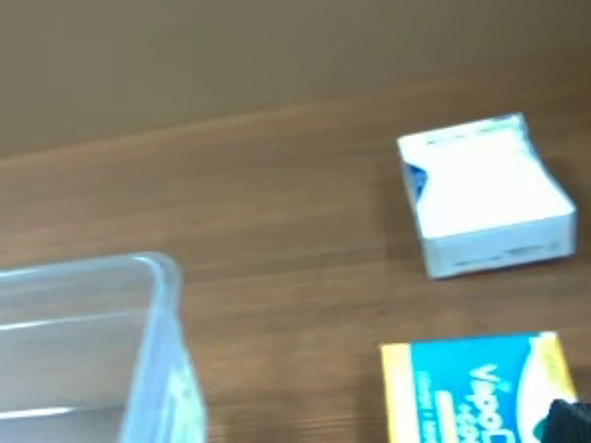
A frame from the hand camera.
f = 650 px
Which half of a mirrored copy of this photo contains the box at (x=492, y=208), left or right? Answer: left
I want a half-size crop that excludes the box at (x=492, y=208). Which half do I discard, left or right? Answer: right
